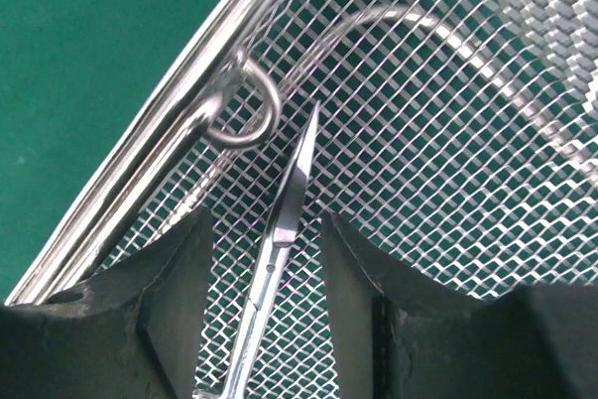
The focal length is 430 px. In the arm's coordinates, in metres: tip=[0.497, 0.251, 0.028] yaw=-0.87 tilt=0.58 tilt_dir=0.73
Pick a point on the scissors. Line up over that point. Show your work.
Scissors: at (286, 213)
Spot straight below the gripper: (264, 216)
Error right in the image ≈ 0.008 m
Error up in the image ≈ 0.002 m
Image right, in the arm's axes = (cos(yaw), sin(yaw)) = (cos(-0.87), sin(-0.87)) = (0.645, -0.764)
Image up, in the arm's axes = (-sin(yaw), cos(yaw)) = (0.764, 0.645)
Move = error right × image right + error up × image up = 0.008 × (0.645, -0.764) + 0.002 × (0.764, 0.645) = (0.007, -0.005) m
New position = tip + move = (0.497, 0.251) + (0.007, -0.005) = (0.504, 0.246) m
Distance to move = √(0.007² + (-0.005)²) = 0.009 m
Lined up already (within 0.02 m)? 0.009 < 0.02, so yes
